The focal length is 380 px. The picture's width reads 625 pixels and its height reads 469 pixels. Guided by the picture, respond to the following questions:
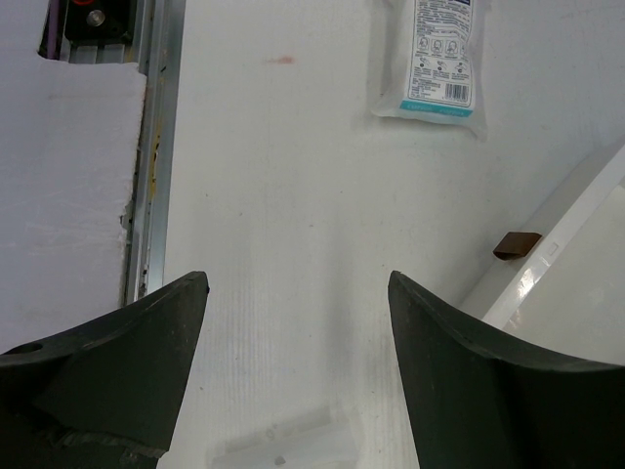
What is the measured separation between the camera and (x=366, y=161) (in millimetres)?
352

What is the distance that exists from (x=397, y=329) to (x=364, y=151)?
0.809 feet

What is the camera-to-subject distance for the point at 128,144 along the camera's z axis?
37.2cm

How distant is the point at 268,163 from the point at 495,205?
8.20 inches

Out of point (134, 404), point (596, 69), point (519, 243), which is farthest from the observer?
point (596, 69)

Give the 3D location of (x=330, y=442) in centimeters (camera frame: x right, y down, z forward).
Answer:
(1.4, 15.7, 29.5)

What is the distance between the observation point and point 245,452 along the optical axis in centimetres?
30.9

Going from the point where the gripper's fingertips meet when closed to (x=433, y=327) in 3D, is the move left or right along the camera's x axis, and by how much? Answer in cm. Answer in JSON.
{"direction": "right", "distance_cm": 3.7}

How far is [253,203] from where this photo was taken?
35.2cm

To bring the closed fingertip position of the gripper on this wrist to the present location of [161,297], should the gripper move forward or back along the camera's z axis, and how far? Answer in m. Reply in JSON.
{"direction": "back", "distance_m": 0.035}

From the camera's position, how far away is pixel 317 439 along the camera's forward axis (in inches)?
11.74

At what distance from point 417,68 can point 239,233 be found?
0.207 metres

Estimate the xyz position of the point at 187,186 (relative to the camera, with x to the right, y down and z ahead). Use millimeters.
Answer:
(-119, -51, 360)

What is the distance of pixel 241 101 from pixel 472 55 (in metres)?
0.213

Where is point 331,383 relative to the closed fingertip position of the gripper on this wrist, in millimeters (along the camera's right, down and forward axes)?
(22, 102, 166)

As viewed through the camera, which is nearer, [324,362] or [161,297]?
[161,297]

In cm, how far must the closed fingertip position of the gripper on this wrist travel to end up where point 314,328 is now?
18.6

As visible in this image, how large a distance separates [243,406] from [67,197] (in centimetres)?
25.8

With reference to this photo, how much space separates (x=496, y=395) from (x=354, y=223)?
0.281 meters

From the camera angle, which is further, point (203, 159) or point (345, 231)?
point (203, 159)

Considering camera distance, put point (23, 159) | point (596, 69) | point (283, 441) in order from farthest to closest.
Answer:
point (23, 159) → point (596, 69) → point (283, 441)

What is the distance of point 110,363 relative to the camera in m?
0.080

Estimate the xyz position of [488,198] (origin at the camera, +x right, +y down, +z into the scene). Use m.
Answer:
(0.156, -0.037, 0.337)

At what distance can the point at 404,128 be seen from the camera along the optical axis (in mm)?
356

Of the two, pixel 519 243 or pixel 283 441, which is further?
pixel 283 441

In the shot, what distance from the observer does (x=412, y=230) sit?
33.6cm

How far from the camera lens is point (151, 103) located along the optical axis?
0.388 m
